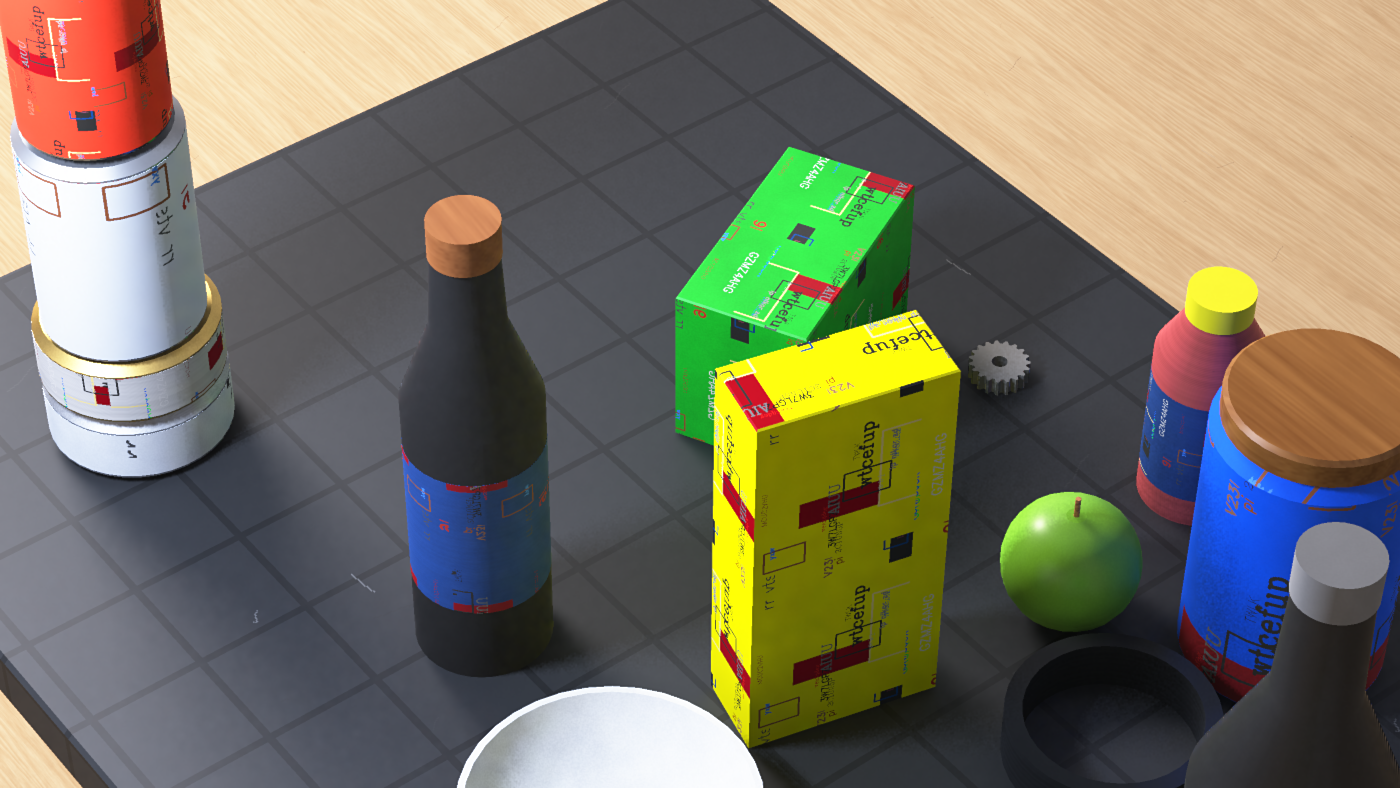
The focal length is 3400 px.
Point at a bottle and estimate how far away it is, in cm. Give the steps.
Pixel: (475, 459)
Edges: (401, 439), (546, 432)
Apparent size = √((546 − 401)² + (439 − 432)²) = 145 px
Real size ≈ 5.9 cm
Depth = focal length × real size ÷ apparent size = 3400 × 5.9 ÷ 145 = 138.3 cm
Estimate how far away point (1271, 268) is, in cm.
277.5
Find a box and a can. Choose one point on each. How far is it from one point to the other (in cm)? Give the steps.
Box: at (830, 525), depth ≈ 135.4 cm
Can: at (115, 246), depth ≈ 144.5 cm
Difference across the image ≈ 32.2 cm
Depth difference = 144.5 − 135.4 = 9.1 cm
Straight-line distance = √(difference across the image² + depth difference²) = √(32.2² + 9.1²) = 33.5 cm
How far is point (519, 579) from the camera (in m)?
1.422
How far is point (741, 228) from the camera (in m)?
1.543
